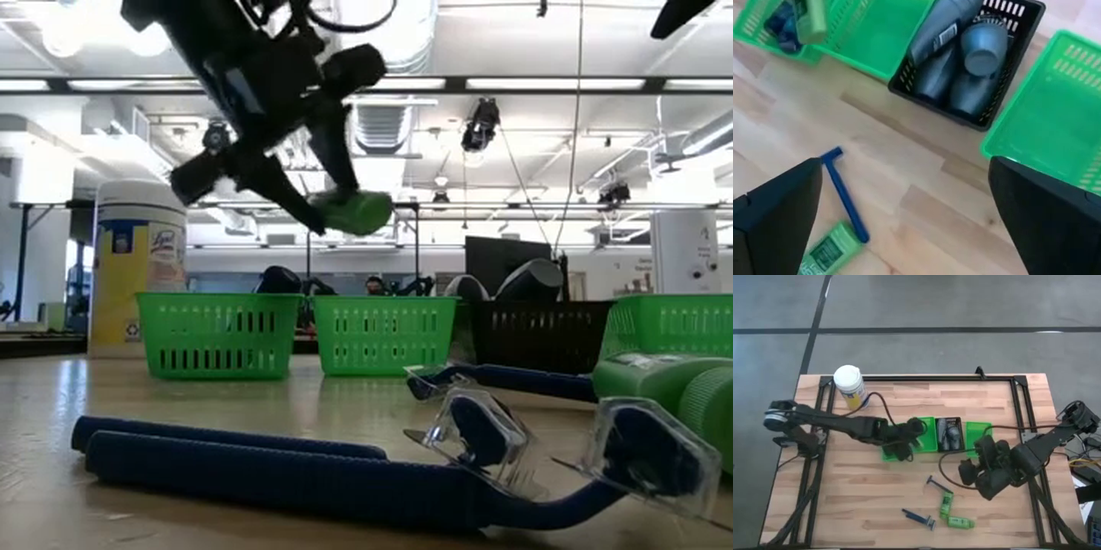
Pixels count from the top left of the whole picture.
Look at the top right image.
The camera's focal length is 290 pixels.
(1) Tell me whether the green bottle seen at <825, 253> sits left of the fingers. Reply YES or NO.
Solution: YES
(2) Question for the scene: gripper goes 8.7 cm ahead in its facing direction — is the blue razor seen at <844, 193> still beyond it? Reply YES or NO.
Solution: YES
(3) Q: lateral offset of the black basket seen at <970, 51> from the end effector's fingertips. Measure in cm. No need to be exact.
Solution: Close to 7 cm to the right.
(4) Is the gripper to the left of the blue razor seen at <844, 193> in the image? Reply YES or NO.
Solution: NO
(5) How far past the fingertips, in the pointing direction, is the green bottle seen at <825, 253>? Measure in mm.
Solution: The green bottle seen at <825, 253> is 142 mm ahead.
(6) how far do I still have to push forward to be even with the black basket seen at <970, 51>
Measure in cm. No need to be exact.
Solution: 17 cm from the fingertips.
